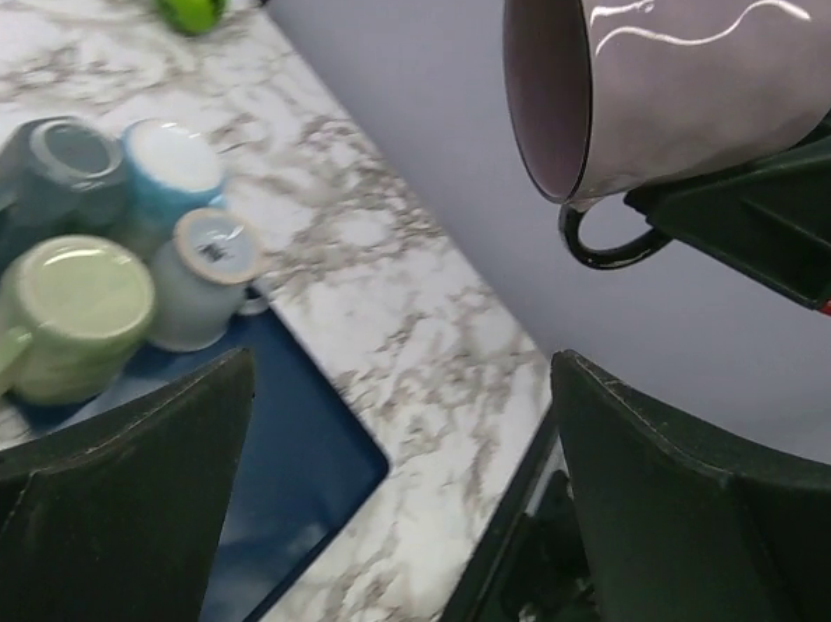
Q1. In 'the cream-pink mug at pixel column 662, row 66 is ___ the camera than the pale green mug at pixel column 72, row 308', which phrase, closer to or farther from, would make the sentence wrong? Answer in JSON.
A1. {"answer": "farther from"}

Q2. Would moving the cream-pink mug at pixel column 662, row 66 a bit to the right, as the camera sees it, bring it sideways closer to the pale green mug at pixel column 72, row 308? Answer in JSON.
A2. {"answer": "no"}

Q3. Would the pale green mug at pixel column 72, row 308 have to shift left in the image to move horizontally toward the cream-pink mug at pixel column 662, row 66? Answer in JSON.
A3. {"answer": "no"}

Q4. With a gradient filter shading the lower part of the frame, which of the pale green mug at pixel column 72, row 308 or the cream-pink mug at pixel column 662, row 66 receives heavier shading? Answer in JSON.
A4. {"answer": "the pale green mug"}

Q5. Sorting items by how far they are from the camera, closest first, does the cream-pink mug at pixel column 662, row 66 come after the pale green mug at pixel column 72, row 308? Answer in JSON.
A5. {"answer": "no"}

